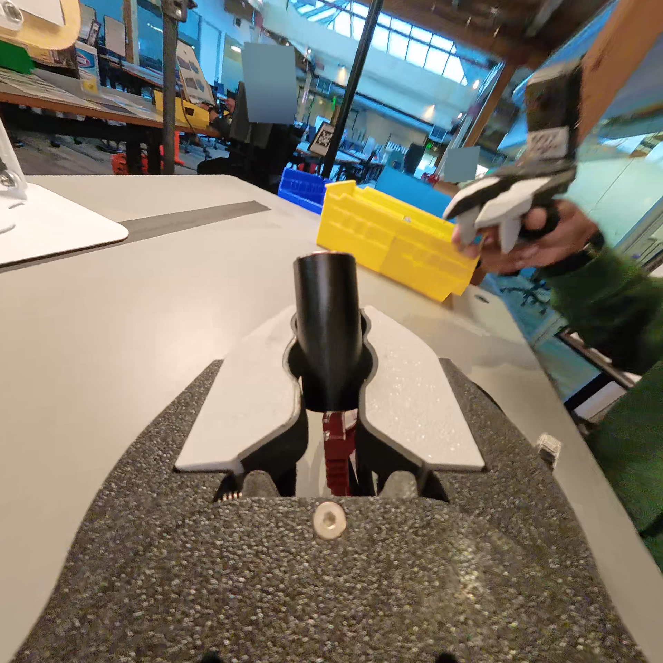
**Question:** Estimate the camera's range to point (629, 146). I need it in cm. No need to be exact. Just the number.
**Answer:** 330

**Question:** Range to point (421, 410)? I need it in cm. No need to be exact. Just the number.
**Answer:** 8

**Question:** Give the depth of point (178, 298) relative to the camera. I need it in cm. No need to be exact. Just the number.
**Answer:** 27

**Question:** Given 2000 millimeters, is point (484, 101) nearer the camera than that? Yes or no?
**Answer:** no

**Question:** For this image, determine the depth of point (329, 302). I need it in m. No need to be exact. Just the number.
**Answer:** 0.09

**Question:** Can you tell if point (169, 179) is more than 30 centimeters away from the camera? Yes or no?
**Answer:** yes

